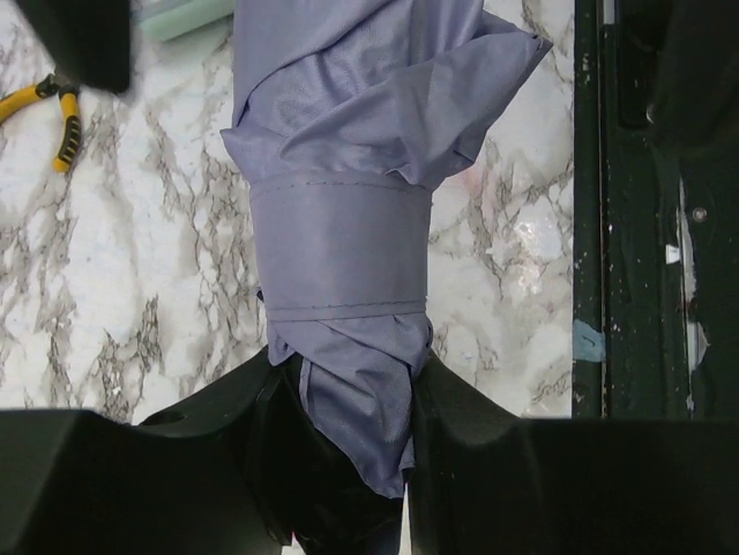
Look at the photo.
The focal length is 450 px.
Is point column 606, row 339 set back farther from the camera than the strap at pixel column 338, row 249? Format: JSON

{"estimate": true}

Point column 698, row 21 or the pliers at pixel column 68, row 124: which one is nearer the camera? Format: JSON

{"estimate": "point column 698, row 21"}

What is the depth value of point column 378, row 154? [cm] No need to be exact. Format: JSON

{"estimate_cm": 9}

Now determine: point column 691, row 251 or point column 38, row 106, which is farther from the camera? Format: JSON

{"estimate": "point column 38, row 106"}

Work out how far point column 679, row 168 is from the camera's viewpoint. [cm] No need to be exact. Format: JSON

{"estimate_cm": 40}

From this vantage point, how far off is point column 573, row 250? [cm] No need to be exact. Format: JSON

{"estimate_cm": 40}

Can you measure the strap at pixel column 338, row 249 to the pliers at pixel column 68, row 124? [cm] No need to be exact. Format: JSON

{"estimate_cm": 49}

